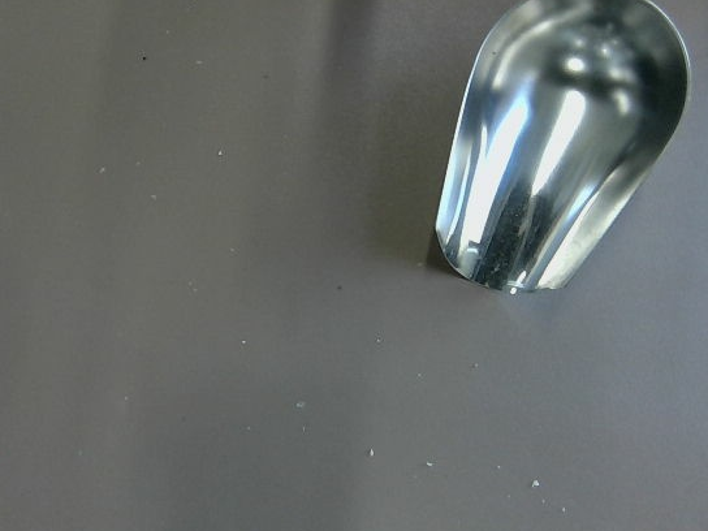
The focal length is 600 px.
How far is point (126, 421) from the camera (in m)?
0.310
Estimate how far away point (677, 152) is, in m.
0.309
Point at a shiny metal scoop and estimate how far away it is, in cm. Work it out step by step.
Location: (575, 95)
Edge pixels: (478, 57), (648, 168)
Span in pixels = sqrt((648 - 478)^2 + (168 - 57)^2) = 203 px
Physical span ≈ 9.5 cm
Depth = focal length * physical span / span in pixels = 600 * 9.5 / 203 = 28.1 cm
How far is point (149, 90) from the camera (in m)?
0.331
